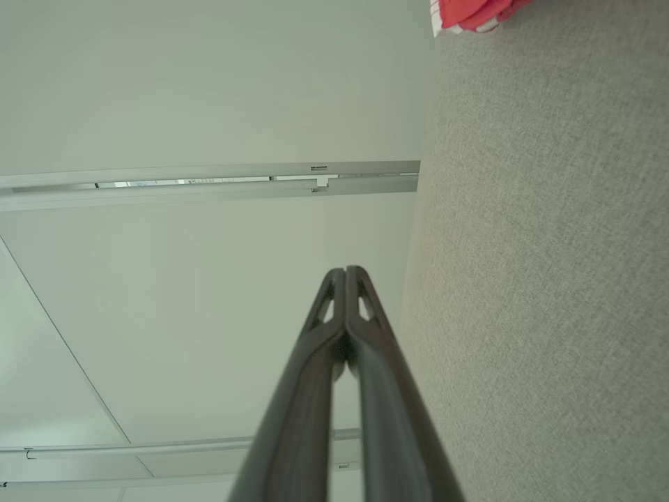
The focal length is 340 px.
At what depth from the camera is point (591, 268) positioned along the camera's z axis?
15.8cm

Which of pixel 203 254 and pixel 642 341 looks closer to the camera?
pixel 642 341

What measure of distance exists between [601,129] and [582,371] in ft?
0.376

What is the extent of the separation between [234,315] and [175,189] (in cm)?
33.4

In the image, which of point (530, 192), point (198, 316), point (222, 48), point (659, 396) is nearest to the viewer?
point (659, 396)

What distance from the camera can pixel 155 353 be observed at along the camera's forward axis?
91.2cm

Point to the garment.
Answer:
(470,14)

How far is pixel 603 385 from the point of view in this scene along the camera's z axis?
15.5 cm

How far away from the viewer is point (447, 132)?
1.016 feet

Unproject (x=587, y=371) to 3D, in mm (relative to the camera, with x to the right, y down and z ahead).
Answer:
(122, 59, 164)

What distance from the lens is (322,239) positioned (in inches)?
31.41

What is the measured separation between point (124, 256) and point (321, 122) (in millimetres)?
526

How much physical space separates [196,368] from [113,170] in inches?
22.05

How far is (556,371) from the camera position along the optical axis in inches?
7.26

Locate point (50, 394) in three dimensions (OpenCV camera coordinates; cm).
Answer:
(-78.8, 39.8, 92.9)

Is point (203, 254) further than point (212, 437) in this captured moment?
No

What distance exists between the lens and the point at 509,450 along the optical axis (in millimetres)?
231

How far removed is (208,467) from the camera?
1.188 meters
